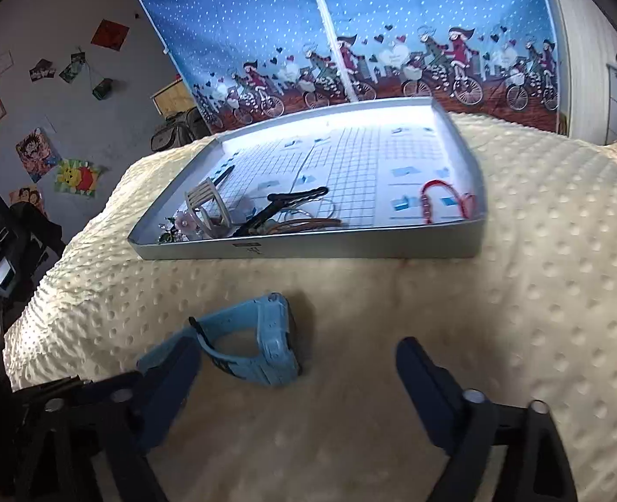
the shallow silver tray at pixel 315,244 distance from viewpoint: 18.0 cm
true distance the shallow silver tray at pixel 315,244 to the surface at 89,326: 24.8 cm
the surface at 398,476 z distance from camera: 8.1 cm
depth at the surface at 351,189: 23.8 cm
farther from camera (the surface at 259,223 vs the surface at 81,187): the surface at 81,187
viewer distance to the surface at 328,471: 9.0 cm
